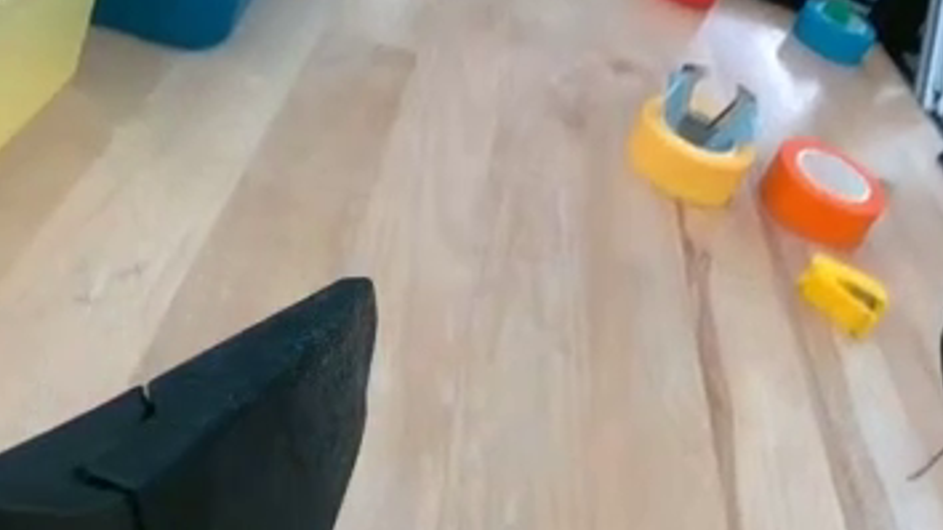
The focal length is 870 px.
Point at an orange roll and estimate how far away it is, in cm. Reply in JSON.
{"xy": [821, 195], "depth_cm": 43.3}
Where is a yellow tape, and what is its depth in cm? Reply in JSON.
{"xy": [699, 174], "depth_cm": 41.9}
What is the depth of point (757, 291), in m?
0.39
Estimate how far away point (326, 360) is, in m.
0.09
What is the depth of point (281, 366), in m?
0.08
